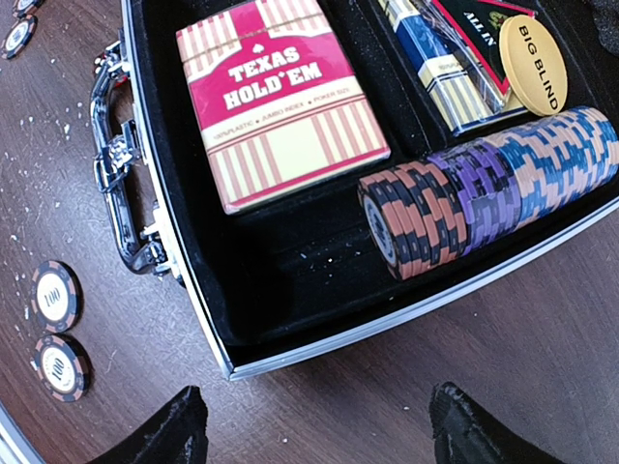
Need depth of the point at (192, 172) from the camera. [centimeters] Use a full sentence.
From the lens, the point at (192, 172) is about 11.2 centimeters away.
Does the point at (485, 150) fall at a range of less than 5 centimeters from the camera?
nope
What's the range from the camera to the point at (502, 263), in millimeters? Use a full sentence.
In this image, the depth of the point at (502, 263) is roughly 107 millimeters.
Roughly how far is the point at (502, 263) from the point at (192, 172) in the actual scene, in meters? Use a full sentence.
Measured point to point, the point at (502, 263) and the point at (192, 172) are 0.118 meters apart.
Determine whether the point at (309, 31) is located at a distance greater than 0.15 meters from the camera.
nope
